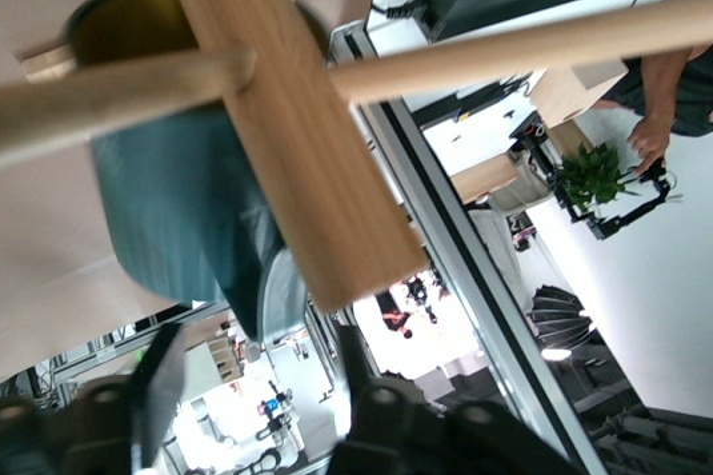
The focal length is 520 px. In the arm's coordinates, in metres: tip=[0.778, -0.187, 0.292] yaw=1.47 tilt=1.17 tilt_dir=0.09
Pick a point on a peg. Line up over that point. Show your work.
Peg: pixel (47, 110)
Going straight down, the gripper lands at: (246, 342)
Error right in the picture ≈ -0.005 m
Error up in the picture ≈ 0.115 m
Picture right, in the arm's axes = (cos(yaw), sin(yaw)) = (cos(1.47), sin(1.47)) = (0.101, 0.995)
Picture up, in the arm's axes = (-sin(yaw), cos(yaw)) = (-0.995, 0.101)
Move = error right · picture right + error up · picture up = -0.005 · (0.101, 0.995) + 0.115 · (-0.995, 0.101) = (-0.115, 0.007) m
New position = tip + move = (0.778, -0.187) + (-0.115, 0.007) = (0.663, -0.180) m
Length of the move = √((-0.115)² + 0.007²) = 0.115 m
Lined up already (within 0.02 m)? 0.115 ≥ 0.02, so no
